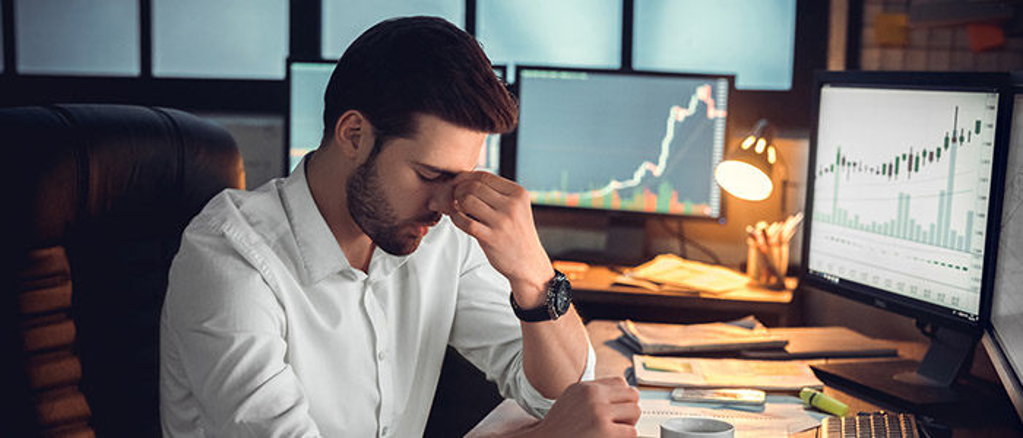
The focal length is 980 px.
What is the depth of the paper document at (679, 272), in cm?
237.7
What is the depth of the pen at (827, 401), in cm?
135.5
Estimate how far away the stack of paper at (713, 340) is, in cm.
170.9
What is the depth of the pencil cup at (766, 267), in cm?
232.2
